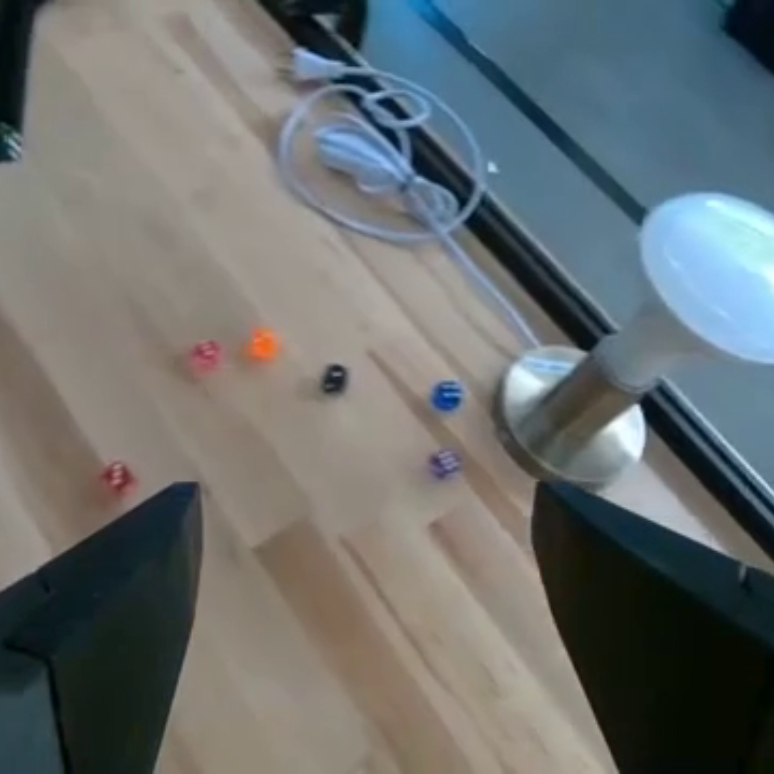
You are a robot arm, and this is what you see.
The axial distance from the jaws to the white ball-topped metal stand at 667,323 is 221 mm.
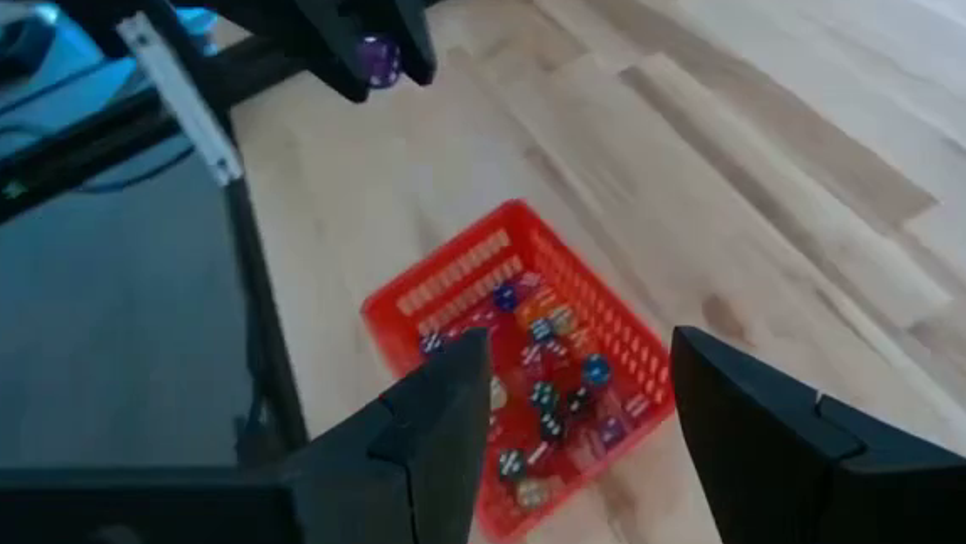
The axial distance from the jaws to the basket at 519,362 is 184 mm.
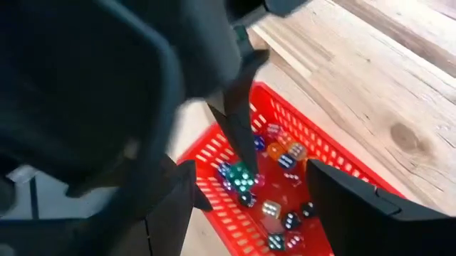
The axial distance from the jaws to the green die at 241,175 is 109 mm.
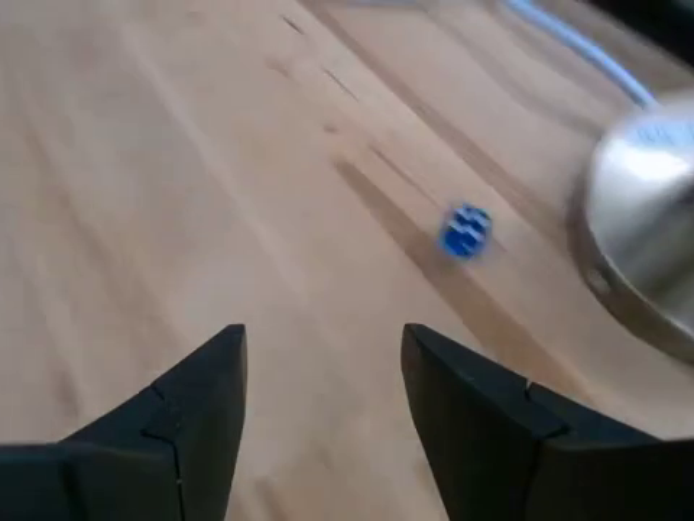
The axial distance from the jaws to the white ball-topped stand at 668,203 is 60 mm.
